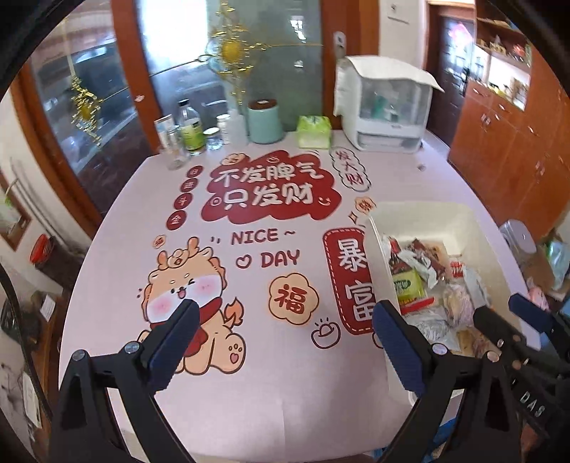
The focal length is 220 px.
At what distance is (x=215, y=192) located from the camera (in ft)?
1.710

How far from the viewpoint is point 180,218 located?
47.7 centimetres

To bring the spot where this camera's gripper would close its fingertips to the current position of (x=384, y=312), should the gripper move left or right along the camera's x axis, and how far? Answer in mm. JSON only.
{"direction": "right", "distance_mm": 50}

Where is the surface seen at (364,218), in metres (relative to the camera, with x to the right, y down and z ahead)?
(0.170, -0.048, 0.435)

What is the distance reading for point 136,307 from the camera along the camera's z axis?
0.339 metres

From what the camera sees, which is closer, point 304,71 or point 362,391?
point 362,391

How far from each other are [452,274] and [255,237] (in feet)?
1.235

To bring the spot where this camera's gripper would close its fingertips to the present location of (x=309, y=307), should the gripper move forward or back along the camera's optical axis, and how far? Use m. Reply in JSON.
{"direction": "forward", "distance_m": 0.199}

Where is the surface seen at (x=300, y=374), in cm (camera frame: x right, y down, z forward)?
(2.4, 18.7, 26.6)

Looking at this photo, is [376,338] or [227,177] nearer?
[376,338]

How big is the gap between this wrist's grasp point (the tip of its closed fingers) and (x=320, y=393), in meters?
0.215

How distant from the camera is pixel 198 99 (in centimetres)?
60.4

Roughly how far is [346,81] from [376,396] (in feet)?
2.456

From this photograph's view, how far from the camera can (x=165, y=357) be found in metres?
0.070

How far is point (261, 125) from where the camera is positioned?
23.98 inches

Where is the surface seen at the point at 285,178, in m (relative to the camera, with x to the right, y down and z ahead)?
(0.004, -0.159, 0.535)

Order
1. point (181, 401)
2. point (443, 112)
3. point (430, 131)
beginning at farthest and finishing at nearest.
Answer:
point (430, 131)
point (443, 112)
point (181, 401)

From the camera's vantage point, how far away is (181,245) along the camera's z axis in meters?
0.425

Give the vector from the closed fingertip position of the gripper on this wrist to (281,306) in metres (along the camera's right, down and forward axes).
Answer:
(-0.002, 0.067, 0.204)

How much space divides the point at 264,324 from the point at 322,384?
0.413 feet

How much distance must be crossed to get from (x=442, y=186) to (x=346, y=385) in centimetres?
57.2

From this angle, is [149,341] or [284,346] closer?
[149,341]

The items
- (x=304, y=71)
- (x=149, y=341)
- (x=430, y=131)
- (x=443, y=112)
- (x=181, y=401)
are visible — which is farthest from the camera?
(x=430, y=131)

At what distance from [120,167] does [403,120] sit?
1936 millimetres

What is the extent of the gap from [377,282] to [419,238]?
16.8cm

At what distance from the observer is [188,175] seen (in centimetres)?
58.7

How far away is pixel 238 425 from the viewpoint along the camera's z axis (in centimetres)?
22.0
